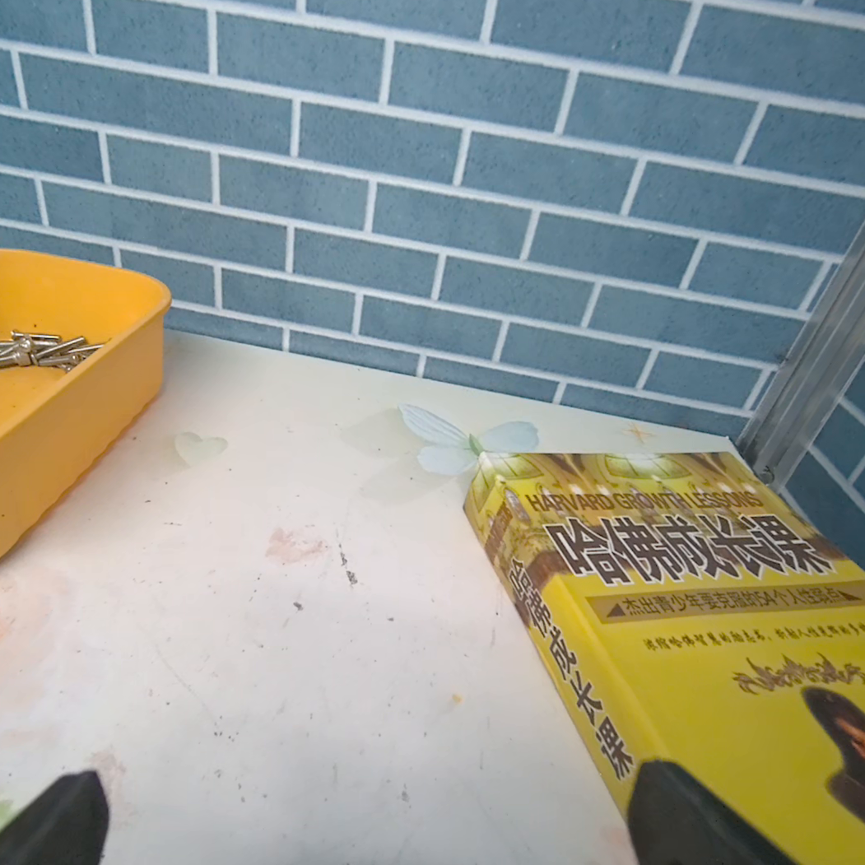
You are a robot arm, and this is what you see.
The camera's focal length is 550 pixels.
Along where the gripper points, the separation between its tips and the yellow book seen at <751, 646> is 11.2 cm.
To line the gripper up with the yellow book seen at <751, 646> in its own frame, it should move 16.1 cm right and 7.2 cm down.
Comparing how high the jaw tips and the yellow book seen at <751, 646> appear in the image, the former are lower.
